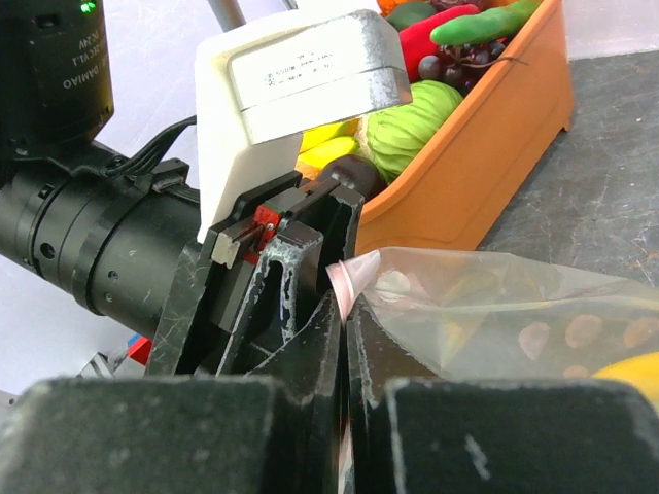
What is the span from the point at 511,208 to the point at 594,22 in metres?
0.294

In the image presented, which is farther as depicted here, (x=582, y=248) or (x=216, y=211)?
(x=582, y=248)

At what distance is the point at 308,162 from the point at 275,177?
312 mm

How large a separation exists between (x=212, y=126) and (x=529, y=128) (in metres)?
0.401

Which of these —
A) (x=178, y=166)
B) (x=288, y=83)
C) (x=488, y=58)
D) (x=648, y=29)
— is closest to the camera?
(x=288, y=83)

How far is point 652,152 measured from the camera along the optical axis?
430 millimetres

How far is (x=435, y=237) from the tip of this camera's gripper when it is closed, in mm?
261

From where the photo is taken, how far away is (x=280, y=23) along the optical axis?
11.2 centimetres

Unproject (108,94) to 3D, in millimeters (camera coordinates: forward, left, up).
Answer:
(156, 76, 53)

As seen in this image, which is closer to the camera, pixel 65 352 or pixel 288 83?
pixel 288 83

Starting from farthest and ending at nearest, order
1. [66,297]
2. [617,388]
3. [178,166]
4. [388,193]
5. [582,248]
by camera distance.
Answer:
1. [66,297]
2. [582,248]
3. [388,193]
4. [178,166]
5. [617,388]

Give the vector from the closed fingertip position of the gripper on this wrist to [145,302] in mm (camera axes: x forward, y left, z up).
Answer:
(2, 66, -1)

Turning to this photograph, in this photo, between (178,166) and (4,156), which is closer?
(4,156)

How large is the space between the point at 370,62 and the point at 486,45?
0.328 meters

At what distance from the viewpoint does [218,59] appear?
115 millimetres

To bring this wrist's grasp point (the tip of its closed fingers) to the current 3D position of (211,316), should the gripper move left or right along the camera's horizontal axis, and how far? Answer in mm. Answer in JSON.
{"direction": "left", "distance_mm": 42}

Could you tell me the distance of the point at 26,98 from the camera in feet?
0.424

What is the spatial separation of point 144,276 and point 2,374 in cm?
73.3

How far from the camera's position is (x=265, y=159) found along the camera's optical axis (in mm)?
134

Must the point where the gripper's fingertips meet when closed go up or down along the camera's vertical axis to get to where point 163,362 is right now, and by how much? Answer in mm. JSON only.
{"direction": "down", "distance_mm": 19}

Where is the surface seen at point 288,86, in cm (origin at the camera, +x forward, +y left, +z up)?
(11.5, 1.0, 4.1)

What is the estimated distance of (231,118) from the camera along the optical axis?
119mm

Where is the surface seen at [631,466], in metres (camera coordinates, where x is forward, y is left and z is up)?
(0.029, -0.020, -0.015)

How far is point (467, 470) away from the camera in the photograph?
0.029 m

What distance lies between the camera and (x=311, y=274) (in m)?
0.131

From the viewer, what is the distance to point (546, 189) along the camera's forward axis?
1.556 feet
